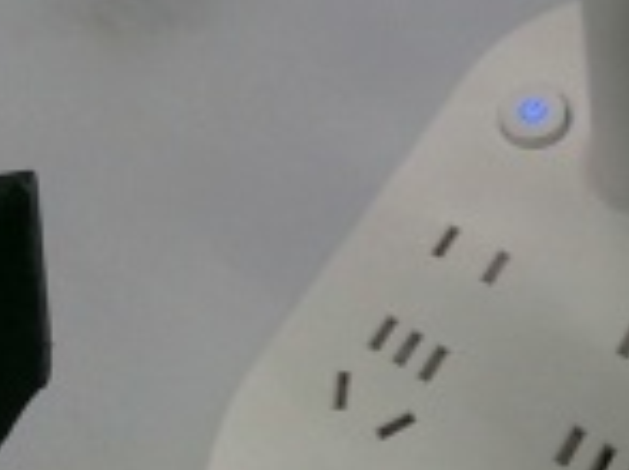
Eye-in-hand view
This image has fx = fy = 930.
How far apart are the lit blue button seen at [532, 117] and the spot at pixel [109, 173] in real space, point to point? (Unit: m) Format: JSON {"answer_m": 0.129}
Tell me by how much the lit blue button seen at [532, 117] is farther from the camera than the spot at pixel [584, 437]. (Unit: m) Format: JSON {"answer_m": 0.031}
Camera-to-spot at pixel [100, 194] range? (Unit: m) Format: JSON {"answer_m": 0.272}
Tell which is farther away: the spot at pixel [109, 173] or the spot at pixel [618, 160]. Format: JSON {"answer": "spot at pixel [109, 173]"}
Relative to the camera, is the spot at pixel [57, 49] nearer than the spot at pixel [344, 455]? Format: JSON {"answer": false}
